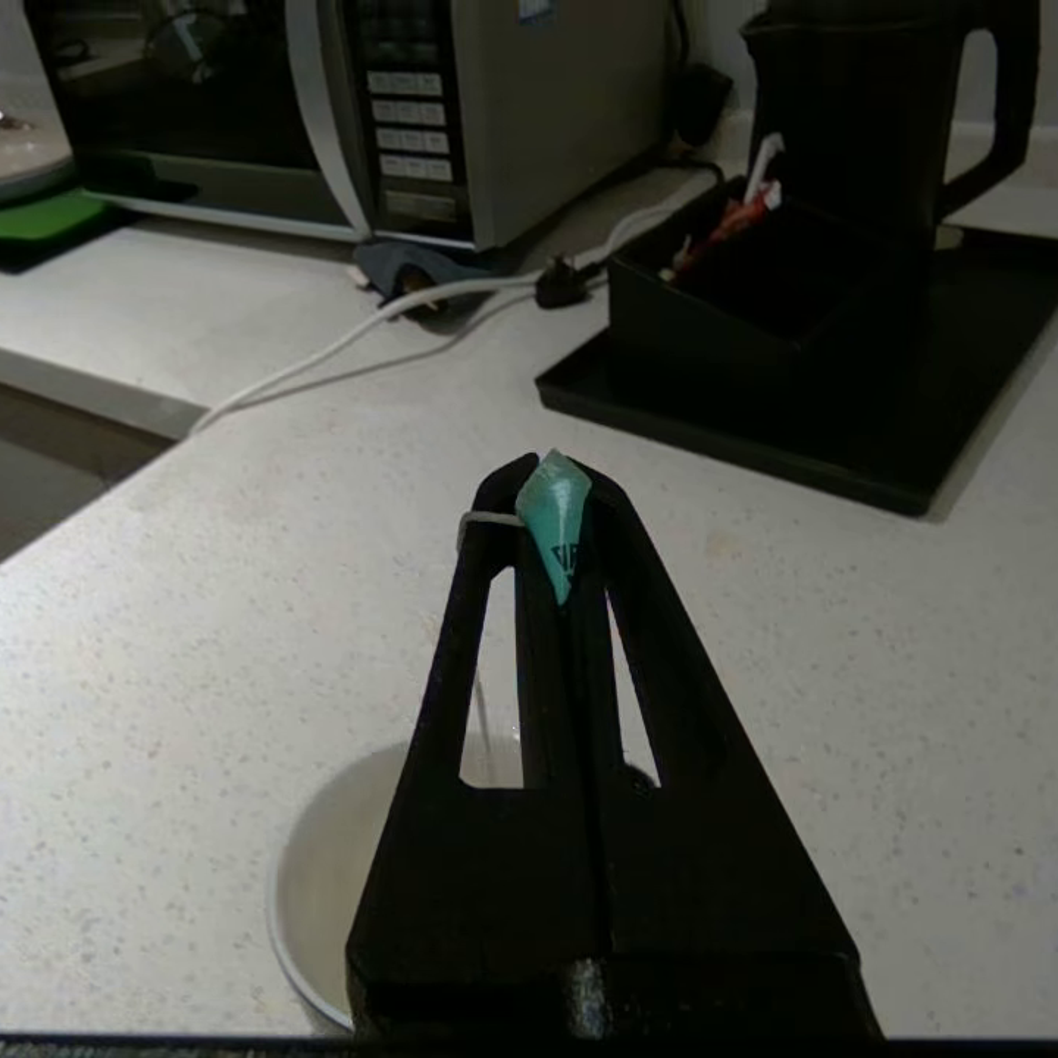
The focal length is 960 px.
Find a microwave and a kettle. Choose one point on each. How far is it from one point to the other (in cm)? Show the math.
Microwave: pixel (338, 119), depth ~ 71.5 cm
Kettle: pixel (854, 56), depth ~ 57.5 cm
Difference in the image plane ~ 33.0 cm
Depth difference = 71.5 - 57.5 = 14.0 cm
Distance = sqrt(difference in the image plane**2 + depth difference**2) = sqrt(33.0**2 + 14.0**2) = 35.8 cm
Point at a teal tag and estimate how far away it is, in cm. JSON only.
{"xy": [554, 494], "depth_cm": 10.6}
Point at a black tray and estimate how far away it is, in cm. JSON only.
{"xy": [860, 428], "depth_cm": 53.8}
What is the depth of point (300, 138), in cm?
76.3
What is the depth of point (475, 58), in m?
0.660
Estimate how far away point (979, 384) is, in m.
0.562
